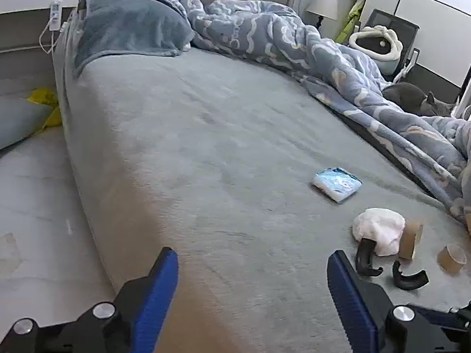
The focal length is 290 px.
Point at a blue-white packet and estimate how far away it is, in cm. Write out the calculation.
Pixel: (337, 184)
Opposite edges: (320, 170), (351, 195)
Apparent size = sqrt((351 - 320)^2 + (195 - 170)^2) = 40 px
True size: about 6.1 cm
Depth = focal length * true size / apparent size = 290 * 6.1 / 40 = 44.2 cm
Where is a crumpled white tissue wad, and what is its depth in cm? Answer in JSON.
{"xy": [378, 229], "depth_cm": 32.5}
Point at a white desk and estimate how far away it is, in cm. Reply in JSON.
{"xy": [31, 0], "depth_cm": 86.9}
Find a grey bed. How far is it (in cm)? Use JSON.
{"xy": [235, 159], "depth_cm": 43.6}
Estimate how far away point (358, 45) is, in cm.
193.7
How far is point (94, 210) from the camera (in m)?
0.58
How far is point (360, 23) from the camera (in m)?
2.16
